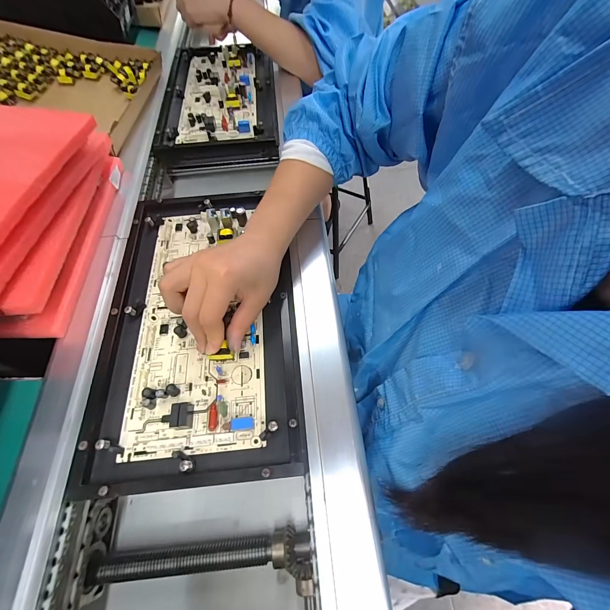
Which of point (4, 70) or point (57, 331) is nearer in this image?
point (57, 331)

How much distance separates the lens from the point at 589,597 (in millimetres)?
151

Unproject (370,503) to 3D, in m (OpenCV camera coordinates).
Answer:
(0.058, 0.177, 0.269)

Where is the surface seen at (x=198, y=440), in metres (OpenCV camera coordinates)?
(-0.093, 0.118, 0.264)

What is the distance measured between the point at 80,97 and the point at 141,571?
687 millimetres

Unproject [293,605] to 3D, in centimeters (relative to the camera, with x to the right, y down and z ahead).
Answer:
(-1.1, 28.9, 29.0)

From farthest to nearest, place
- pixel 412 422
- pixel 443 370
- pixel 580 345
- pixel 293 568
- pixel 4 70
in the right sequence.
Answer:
pixel 4 70 → pixel 293 568 → pixel 412 422 → pixel 443 370 → pixel 580 345

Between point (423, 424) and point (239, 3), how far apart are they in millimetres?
672

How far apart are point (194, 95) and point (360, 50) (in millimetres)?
373

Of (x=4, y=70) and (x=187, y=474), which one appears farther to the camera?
(x=4, y=70)

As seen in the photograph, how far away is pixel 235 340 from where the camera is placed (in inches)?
11.20

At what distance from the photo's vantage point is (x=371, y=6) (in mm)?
544

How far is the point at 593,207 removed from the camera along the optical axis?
14.1 centimetres

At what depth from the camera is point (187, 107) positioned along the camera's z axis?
520mm

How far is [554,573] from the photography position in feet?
0.531

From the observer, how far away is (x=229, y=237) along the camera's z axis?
360 mm

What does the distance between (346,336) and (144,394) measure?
0.721ft

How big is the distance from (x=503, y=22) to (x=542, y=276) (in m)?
0.151

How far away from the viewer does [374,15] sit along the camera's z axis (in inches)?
22.35

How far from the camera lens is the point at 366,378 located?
322mm

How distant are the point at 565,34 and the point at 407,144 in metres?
0.123

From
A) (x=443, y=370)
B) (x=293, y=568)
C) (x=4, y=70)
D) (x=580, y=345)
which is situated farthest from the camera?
(x=4, y=70)
